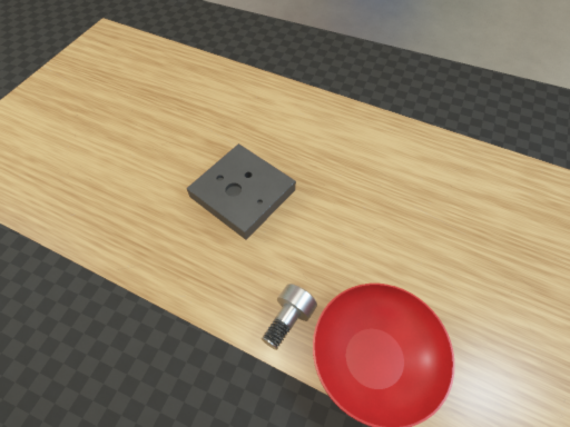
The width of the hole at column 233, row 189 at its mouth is 1.6 cm.
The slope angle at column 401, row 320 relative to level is 35°.
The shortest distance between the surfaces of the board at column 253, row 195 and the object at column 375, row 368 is 10.1 cm.
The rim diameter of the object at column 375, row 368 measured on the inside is 9.8 cm.
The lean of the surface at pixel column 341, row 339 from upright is 61°.
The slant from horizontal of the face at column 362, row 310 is 36°.
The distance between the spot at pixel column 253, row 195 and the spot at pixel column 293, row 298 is 11.4 cm.
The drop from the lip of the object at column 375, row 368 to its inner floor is 3.0 cm.
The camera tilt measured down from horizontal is 59°.
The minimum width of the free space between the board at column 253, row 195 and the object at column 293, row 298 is 6.3 cm.
